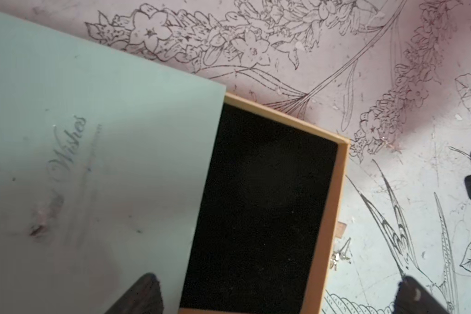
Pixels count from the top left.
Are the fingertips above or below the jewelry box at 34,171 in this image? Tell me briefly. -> The fingertips appear below the jewelry box at 34,171 in the image.
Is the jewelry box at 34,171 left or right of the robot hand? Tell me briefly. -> Should be left.
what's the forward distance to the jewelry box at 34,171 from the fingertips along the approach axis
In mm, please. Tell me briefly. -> 20 mm along the approach axis.
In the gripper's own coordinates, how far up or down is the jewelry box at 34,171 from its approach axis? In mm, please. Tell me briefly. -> Looks like 28 mm up.
